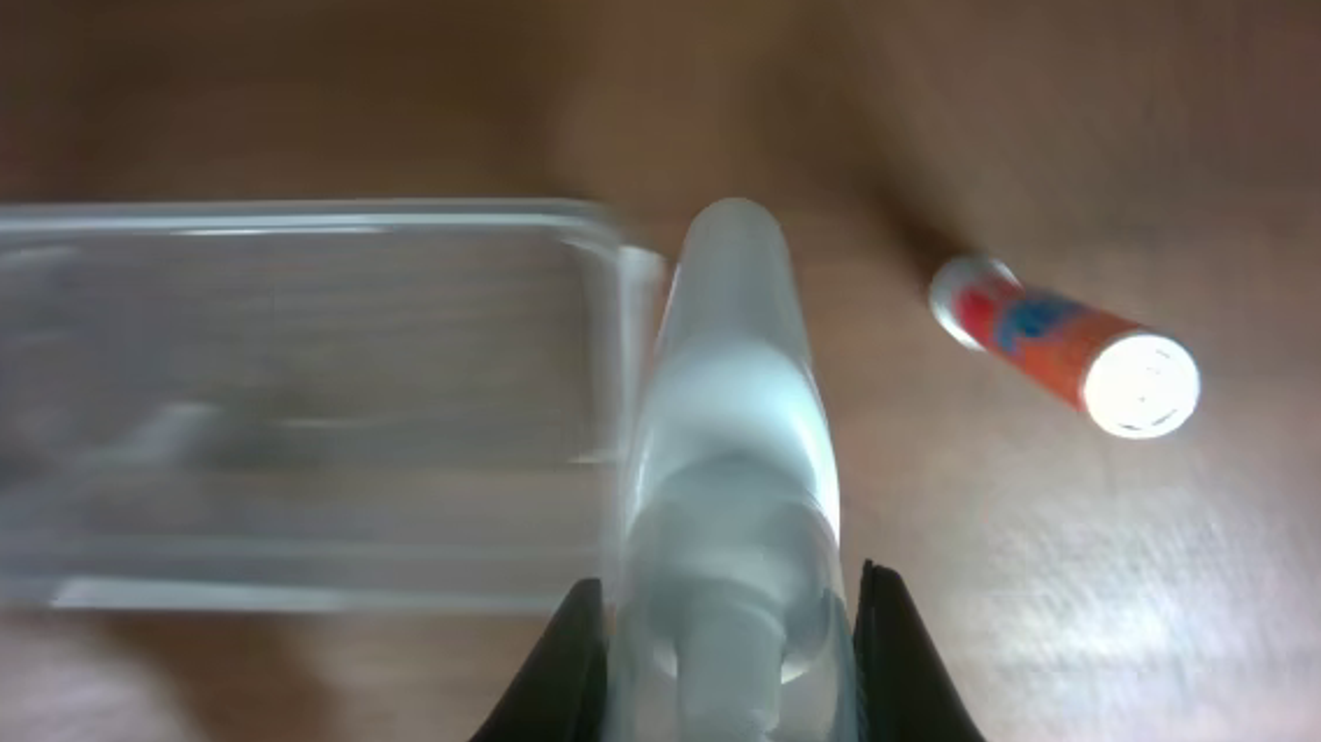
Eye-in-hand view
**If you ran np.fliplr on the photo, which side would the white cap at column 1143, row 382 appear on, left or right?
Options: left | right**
left

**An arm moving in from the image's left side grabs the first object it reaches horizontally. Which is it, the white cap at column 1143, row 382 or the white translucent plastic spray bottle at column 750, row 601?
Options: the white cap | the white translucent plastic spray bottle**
the white translucent plastic spray bottle

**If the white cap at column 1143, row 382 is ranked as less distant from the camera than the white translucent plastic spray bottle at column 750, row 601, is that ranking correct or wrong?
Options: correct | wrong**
wrong

